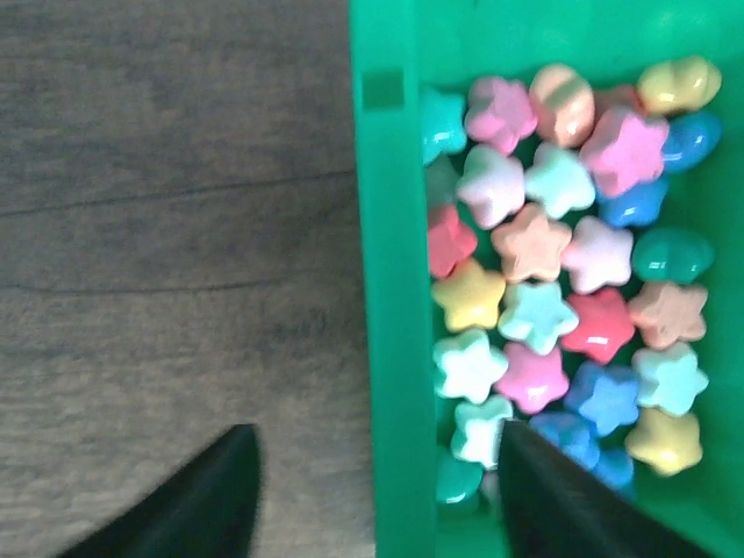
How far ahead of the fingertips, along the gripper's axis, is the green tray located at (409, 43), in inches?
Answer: 0.3 inches
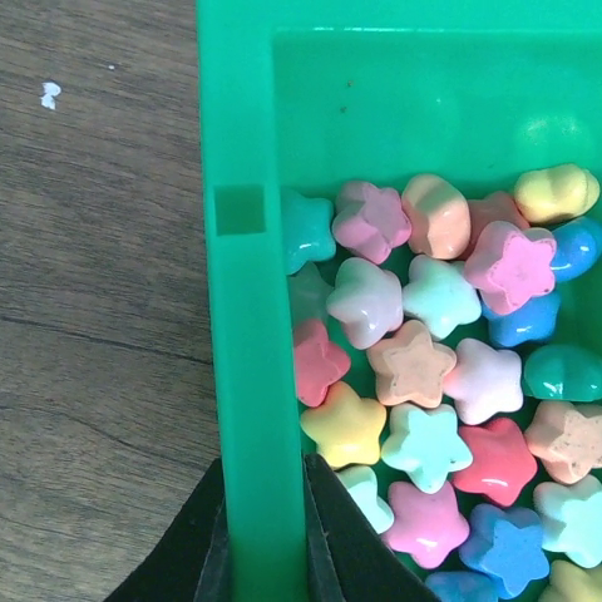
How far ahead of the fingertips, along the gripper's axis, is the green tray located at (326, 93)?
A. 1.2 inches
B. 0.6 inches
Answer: A. 1.2 inches
